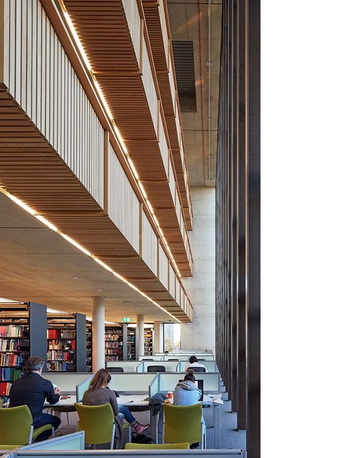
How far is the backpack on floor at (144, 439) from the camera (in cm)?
735.2
